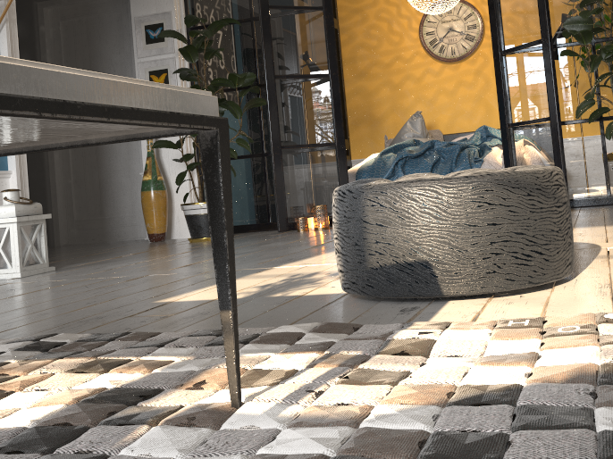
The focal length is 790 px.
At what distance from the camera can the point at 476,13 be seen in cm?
843

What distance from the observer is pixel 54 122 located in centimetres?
100

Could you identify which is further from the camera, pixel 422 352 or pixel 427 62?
pixel 427 62

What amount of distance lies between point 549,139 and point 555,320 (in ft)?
13.4

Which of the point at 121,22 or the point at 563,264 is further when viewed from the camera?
the point at 121,22

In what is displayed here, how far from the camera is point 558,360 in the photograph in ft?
4.35

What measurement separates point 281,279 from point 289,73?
3401 millimetres

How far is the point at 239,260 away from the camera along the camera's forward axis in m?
4.12

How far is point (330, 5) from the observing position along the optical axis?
6279 millimetres

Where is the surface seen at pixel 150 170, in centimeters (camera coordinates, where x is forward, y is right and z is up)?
(653, -127, 49)

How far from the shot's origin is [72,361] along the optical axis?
1.73m

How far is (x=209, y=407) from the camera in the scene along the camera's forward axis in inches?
49.5

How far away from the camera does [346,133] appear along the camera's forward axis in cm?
899

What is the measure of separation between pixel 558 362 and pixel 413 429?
0.37m

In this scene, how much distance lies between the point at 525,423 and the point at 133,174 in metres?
6.60

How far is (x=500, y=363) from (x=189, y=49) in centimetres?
514

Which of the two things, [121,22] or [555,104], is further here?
[121,22]

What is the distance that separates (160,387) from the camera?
146 cm

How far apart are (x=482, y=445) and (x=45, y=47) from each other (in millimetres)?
7281

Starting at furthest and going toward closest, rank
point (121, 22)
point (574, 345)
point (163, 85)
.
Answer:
1. point (121, 22)
2. point (574, 345)
3. point (163, 85)

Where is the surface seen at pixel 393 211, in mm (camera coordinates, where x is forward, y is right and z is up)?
(2162, 239, 50)

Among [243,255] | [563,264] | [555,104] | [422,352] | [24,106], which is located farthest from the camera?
[555,104]

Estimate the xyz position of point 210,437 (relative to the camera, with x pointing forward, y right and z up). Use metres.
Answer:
(1.15, -0.13, -0.29)
